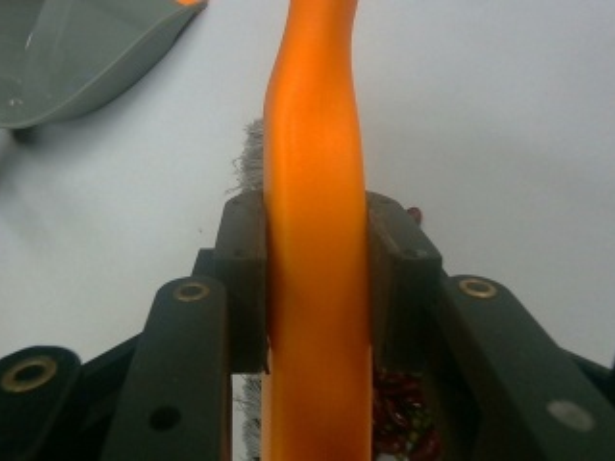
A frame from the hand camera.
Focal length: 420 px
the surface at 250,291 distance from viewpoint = 7.4 centimetres
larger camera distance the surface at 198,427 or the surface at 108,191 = the surface at 108,191
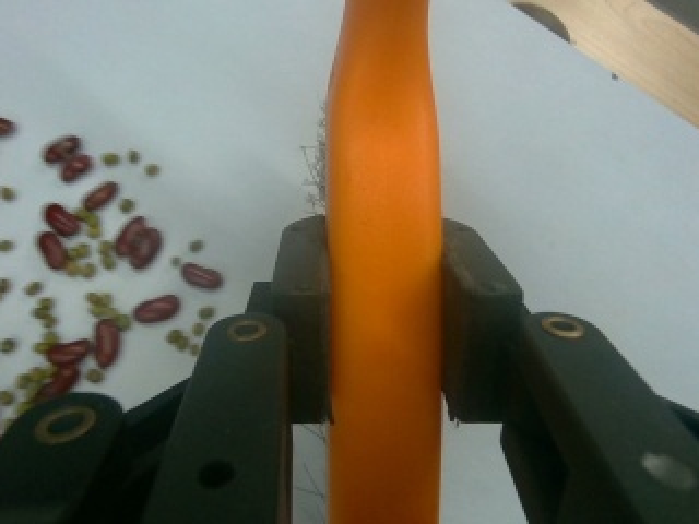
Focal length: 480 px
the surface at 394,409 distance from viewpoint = 8.0 centimetres
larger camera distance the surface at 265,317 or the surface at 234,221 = the surface at 234,221
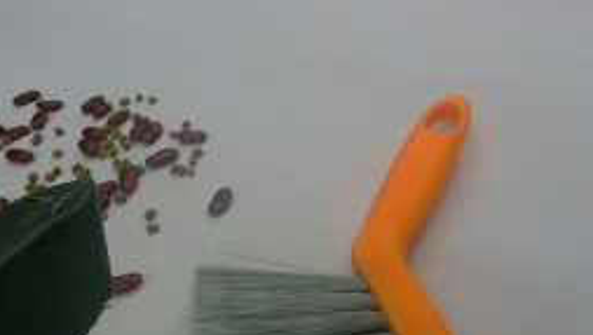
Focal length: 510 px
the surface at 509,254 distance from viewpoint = 18.9 centimetres
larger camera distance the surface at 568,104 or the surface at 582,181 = the surface at 568,104
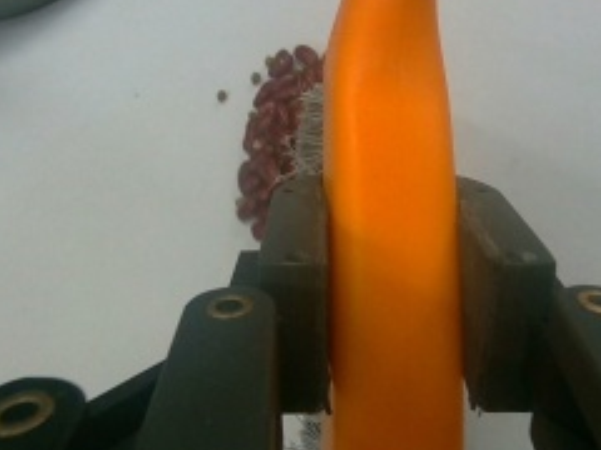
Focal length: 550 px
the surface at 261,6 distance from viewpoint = 29.4 centimetres
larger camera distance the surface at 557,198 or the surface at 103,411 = the surface at 557,198
